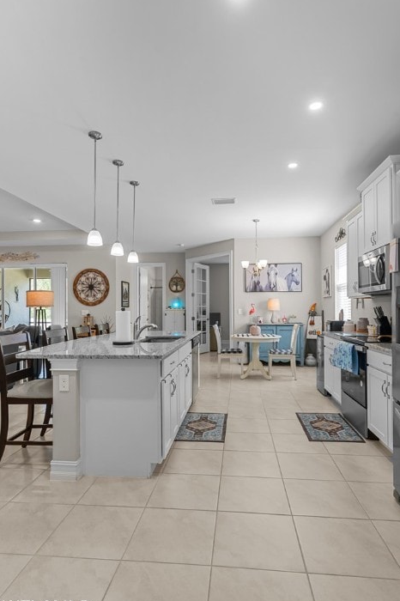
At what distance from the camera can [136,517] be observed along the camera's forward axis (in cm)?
209

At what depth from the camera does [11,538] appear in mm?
1915

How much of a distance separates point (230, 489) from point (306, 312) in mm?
5561

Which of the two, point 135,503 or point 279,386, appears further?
point 279,386

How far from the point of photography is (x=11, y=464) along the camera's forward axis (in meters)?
2.83

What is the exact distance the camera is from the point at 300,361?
23.7ft

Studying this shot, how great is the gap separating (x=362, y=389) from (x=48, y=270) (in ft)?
25.7

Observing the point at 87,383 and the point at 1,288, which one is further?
the point at 1,288

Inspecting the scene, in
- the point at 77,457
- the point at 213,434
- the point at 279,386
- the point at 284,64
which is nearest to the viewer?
the point at 284,64

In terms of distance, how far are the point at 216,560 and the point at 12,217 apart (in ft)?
21.2

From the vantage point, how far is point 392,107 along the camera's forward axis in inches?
104

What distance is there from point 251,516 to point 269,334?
485cm

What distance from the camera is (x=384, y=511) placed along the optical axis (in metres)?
2.13

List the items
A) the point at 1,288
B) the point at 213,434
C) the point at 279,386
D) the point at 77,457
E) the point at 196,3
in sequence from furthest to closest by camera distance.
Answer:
the point at 1,288 > the point at 279,386 > the point at 213,434 > the point at 77,457 > the point at 196,3

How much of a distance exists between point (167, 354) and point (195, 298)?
6.29 m

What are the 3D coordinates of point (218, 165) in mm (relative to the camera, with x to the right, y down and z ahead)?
(196, -1433, 3720)

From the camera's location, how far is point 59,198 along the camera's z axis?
4814 millimetres

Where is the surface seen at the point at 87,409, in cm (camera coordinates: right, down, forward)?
(-83, 81, 263)

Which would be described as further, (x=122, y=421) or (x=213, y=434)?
(x=213, y=434)

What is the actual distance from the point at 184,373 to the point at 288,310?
4.41 meters

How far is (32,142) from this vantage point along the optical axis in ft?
10.5

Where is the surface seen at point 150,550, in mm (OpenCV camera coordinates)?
(-249, 1265, 1799)

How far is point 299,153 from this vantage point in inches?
135
